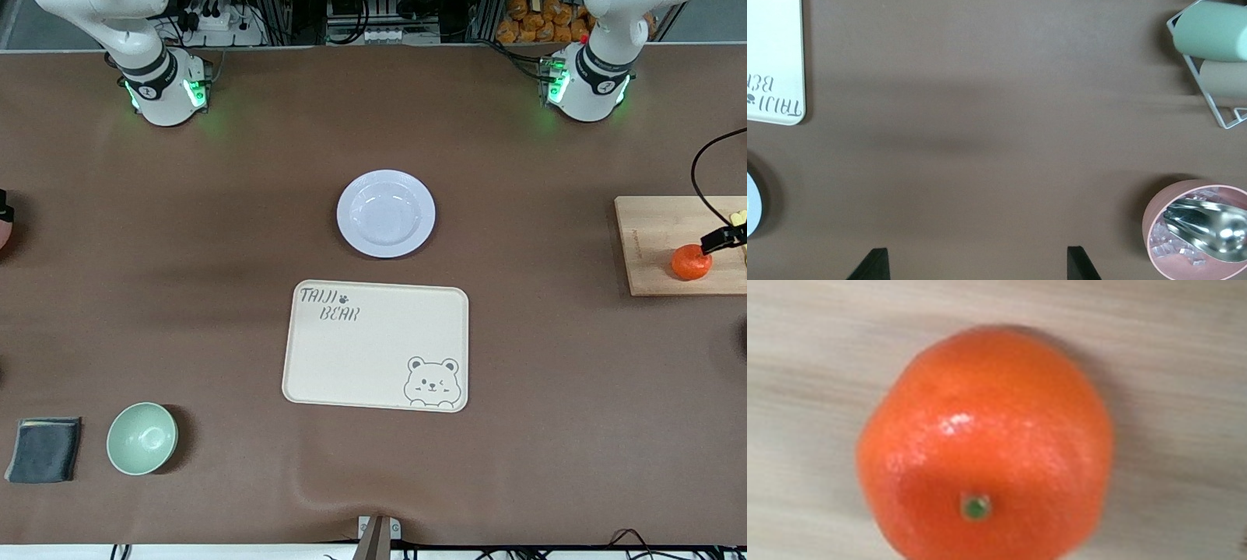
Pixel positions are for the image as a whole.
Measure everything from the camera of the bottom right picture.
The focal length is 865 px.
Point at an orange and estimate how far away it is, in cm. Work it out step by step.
Location: (985, 458)
Opposite edges: (884, 533), (1093, 382)
Span in the image = √((1093 − 884)² + (533 − 382)²) = 258 px
True span ≈ 7.5 cm
Depth = focal length × true span ÷ span in the image = 865 × 7.5 ÷ 258 = 25.1 cm
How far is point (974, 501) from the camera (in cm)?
23.8
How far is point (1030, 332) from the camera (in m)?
0.281
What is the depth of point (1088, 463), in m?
0.241
